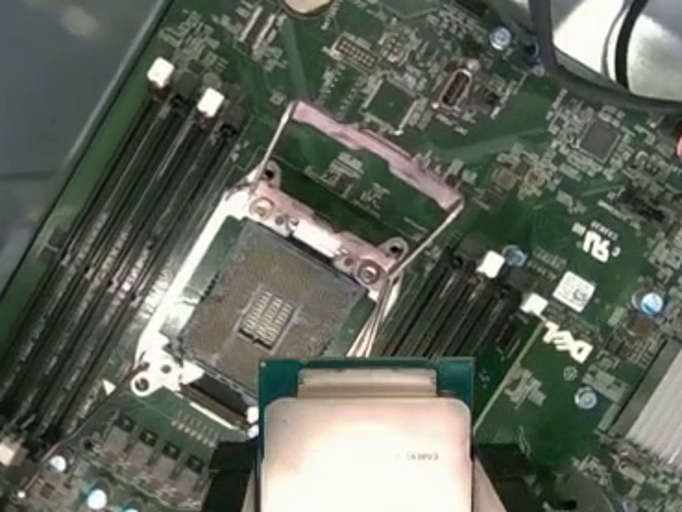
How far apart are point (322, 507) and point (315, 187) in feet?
0.484

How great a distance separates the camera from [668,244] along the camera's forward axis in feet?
0.923

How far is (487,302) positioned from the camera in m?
0.277

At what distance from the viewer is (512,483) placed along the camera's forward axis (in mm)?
130

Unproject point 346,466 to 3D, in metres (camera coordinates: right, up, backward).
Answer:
(0.001, -0.041, -0.147)

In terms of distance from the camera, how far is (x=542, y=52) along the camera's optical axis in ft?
0.797

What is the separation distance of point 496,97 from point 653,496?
168mm

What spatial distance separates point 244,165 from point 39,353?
107 mm

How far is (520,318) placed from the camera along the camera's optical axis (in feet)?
0.877

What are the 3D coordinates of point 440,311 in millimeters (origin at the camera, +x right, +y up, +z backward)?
(38, -20, -280)

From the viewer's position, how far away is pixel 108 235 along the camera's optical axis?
10.77 inches

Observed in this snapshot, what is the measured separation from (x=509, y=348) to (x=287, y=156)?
0.349ft

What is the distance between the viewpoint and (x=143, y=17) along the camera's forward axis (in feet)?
0.830

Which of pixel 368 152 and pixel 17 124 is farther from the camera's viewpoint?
pixel 368 152

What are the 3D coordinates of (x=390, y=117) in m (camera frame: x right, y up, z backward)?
(0.019, 0.052, -0.272)

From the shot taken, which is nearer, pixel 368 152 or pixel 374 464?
pixel 374 464

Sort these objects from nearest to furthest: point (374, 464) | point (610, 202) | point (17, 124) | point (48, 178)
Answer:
point (374, 464), point (17, 124), point (48, 178), point (610, 202)

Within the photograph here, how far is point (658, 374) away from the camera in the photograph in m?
0.281

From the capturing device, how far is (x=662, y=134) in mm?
275

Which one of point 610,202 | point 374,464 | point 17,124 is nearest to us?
point 374,464

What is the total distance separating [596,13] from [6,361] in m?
0.266

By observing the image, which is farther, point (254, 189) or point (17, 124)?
point (254, 189)
